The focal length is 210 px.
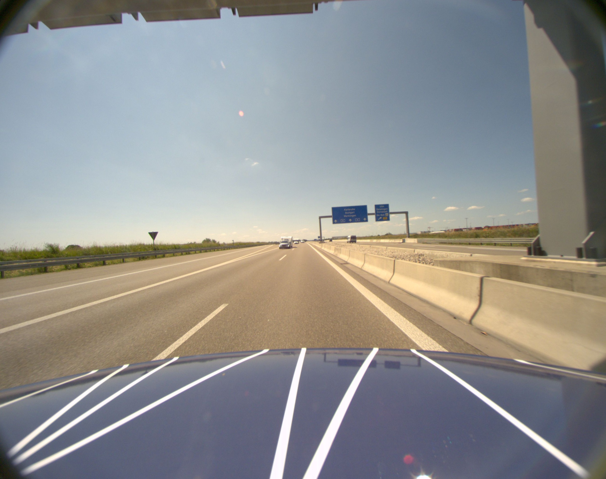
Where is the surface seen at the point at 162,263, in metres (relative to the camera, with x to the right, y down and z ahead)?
(-12.59, 1.87, 18.91)

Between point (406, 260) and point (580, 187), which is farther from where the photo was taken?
point (406, 260)

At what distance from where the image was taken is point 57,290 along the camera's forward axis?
8362 mm

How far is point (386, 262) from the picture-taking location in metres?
7.65

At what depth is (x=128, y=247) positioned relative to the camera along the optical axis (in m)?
24.3

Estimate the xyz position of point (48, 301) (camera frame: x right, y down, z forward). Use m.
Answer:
(-8.03, 1.88, 6.70)

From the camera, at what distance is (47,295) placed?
25.3 feet

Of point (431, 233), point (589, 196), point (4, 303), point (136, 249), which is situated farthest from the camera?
point (431, 233)

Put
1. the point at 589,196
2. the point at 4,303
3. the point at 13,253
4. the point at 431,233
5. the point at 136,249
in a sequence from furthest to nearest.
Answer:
the point at 431,233
the point at 136,249
the point at 13,253
the point at 4,303
the point at 589,196

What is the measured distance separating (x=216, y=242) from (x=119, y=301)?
4751 cm

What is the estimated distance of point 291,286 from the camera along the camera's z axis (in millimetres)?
7693

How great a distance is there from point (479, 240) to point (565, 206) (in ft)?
114

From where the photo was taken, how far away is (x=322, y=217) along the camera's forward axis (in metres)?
52.9

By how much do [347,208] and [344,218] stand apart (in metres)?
2.49

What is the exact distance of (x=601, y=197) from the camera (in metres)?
2.92

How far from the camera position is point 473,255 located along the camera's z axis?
15696 millimetres

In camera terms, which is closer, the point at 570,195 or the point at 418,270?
the point at 570,195

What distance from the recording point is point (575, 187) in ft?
9.95

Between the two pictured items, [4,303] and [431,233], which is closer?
[4,303]

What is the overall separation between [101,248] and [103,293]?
724 inches

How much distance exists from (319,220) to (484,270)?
49017mm

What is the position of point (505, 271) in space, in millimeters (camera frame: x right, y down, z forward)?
(3581, 525, 3783)

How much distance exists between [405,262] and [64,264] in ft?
70.5
